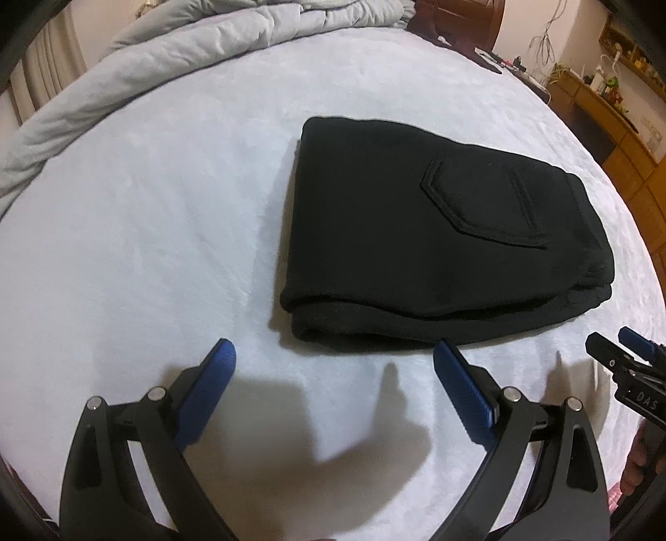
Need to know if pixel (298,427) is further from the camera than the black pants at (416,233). No.
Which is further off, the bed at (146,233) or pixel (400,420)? The bed at (146,233).
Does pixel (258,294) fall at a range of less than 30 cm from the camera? Yes.
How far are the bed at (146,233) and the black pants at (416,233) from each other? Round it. 22 cm.
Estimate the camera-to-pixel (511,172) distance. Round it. 19 cm.
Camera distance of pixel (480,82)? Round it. 49 cm.
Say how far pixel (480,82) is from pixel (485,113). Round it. 28 cm.
